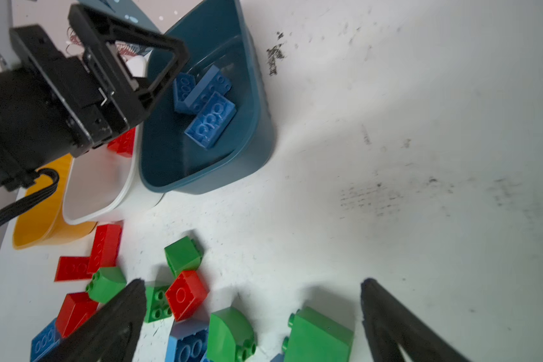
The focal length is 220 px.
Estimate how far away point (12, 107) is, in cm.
12.6
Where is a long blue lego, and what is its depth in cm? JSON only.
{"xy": [206, 129], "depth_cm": 27.6}
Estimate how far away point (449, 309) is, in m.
0.145
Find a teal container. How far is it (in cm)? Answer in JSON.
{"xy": [184, 167], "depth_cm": 30.4}
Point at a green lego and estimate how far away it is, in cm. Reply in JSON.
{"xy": [232, 345], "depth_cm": 17.6}
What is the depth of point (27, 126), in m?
0.130
